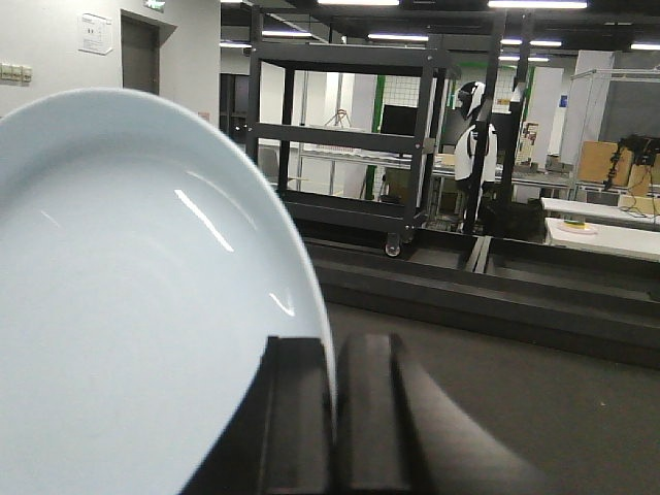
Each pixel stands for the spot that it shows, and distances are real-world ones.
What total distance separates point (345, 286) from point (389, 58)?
99.9 centimetres

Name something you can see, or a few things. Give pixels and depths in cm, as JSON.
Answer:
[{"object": "pale blue-white plate", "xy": [124, 309], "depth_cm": 16.6}, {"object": "black metal shelf", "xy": [352, 138], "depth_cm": 174.4}]

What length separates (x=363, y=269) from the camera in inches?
50.81

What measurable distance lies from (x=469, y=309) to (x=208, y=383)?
36.38 inches

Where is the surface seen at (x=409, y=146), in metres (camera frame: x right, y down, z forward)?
(0.279, -0.291, 1.769)

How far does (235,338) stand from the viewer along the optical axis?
156 millimetres

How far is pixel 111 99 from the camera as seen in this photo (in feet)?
0.546

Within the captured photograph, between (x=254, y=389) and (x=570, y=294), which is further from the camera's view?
(x=570, y=294)

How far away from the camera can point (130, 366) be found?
163 millimetres

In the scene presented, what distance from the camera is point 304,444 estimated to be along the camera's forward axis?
0.078m

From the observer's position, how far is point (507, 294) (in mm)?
1209

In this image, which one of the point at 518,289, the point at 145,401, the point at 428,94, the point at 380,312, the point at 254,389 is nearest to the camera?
the point at 254,389

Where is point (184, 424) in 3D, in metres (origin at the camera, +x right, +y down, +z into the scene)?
(-0.044, 0.059, 0.156)

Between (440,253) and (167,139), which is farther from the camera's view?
(440,253)

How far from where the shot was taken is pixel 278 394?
0.090m

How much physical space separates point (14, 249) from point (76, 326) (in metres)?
0.037

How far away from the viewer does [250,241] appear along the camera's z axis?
0.518 ft

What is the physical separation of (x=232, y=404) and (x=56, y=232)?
0.086m
